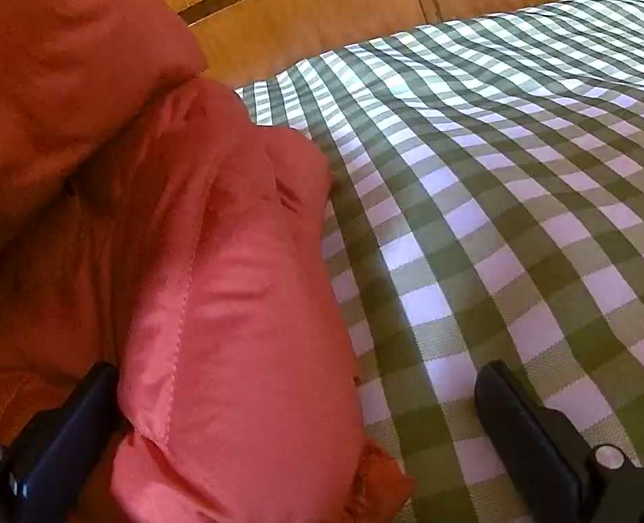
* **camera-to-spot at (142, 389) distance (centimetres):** 9.1
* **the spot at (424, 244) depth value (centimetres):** 16.7
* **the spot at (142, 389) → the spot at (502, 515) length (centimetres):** 9.5
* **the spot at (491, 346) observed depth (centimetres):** 12.5
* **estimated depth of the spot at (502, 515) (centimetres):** 8.6
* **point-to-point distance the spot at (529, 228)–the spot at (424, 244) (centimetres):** 4.4
